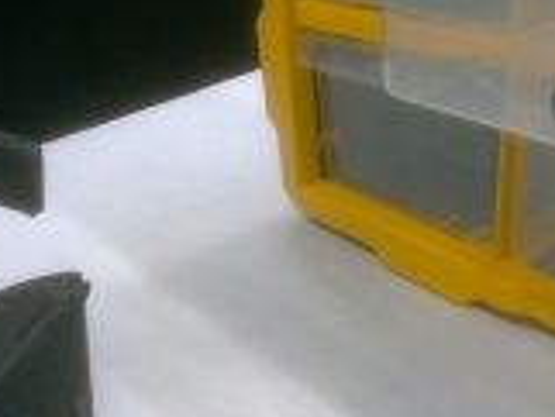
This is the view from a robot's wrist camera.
Depth estimate for point 442,46, please. Answer in centimeters.
21.2
Depth estimate for point 432,63, please. Answer in centimeters.
21.7
Depth estimate for point 436,411, please. Answer in centimeters.
27.7
Depth estimate for point 494,311, please. Answer in centimeters.
32.7
Depth estimate for point 260,387, please. Answer in centimeters.
30.0
Depth estimate for point 532,98, please. Answer in centimeters.
19.4
Estimate how far from the lens point 318,211 is. Answer in centimeters.
39.5
How far from point 494,311 is point 260,387 in centimeters?
11.0
